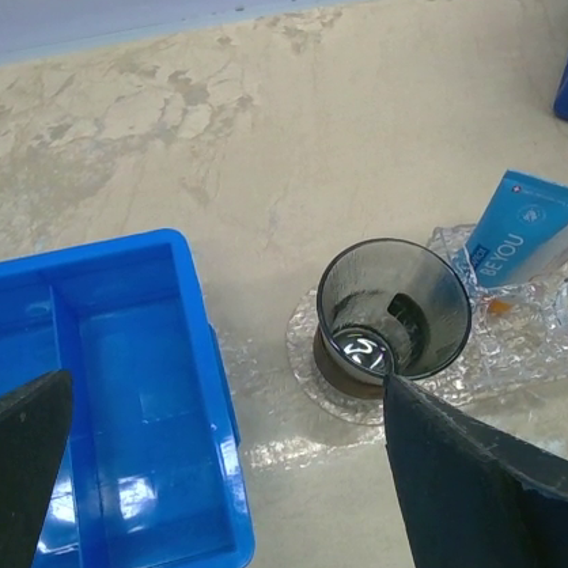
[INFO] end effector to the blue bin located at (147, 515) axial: 4.3 cm.
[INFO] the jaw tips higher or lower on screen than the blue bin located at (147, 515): Higher.
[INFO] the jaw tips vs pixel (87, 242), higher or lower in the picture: Lower.
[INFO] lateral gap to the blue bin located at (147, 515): 6.1 cm left.
